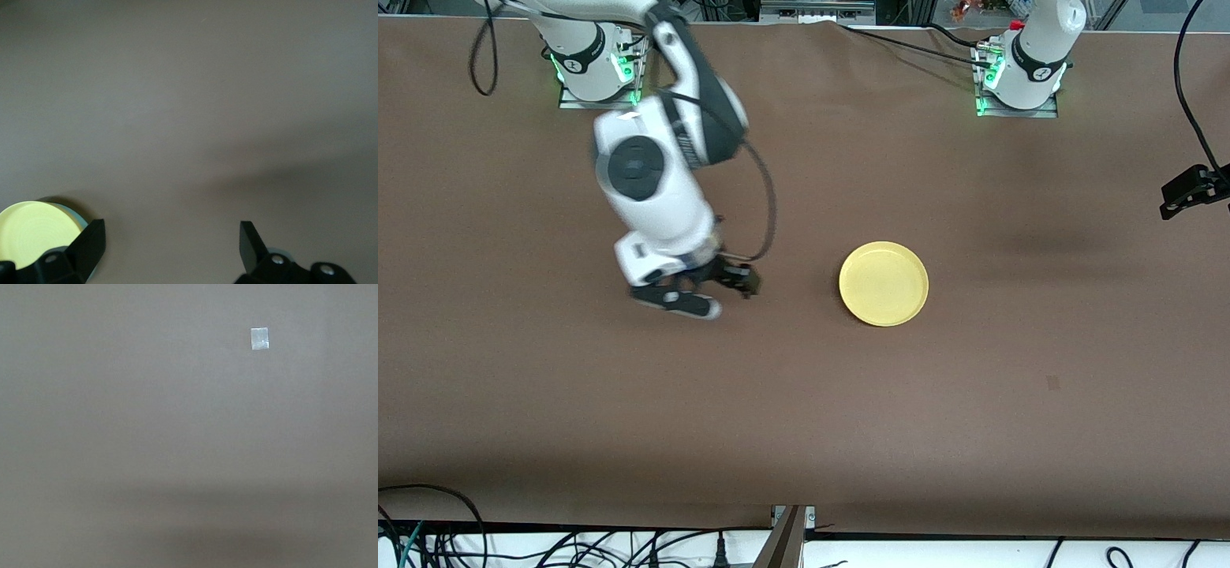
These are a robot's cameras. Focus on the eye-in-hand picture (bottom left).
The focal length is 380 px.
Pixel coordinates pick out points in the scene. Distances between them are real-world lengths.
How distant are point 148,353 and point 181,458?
157mm

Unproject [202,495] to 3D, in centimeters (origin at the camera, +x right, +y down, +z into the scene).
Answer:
(2.1, 10.4, 56.2)

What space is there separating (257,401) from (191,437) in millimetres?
110

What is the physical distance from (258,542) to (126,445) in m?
0.245

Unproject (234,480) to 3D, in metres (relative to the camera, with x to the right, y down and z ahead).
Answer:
(0.067, 0.081, 0.554)

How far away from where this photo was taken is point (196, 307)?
54.1cm

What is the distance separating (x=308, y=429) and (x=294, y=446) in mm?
33

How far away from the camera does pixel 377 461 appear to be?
0.525 m

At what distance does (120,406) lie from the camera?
567 millimetres

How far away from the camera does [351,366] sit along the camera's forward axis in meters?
0.518

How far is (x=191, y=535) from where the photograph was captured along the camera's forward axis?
568 millimetres

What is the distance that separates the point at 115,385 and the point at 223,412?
160mm

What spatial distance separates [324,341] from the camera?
0.521 metres

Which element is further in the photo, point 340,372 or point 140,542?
point 140,542

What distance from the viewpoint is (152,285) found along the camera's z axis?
21.50 inches

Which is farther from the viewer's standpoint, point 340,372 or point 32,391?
point 32,391

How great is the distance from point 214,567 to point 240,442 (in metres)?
0.195

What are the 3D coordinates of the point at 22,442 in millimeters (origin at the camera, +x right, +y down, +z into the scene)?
(-247, 26, 591)

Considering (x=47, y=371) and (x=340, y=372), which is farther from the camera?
(x=47, y=371)

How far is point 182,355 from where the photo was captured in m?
0.549

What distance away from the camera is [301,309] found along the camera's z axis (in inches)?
20.54
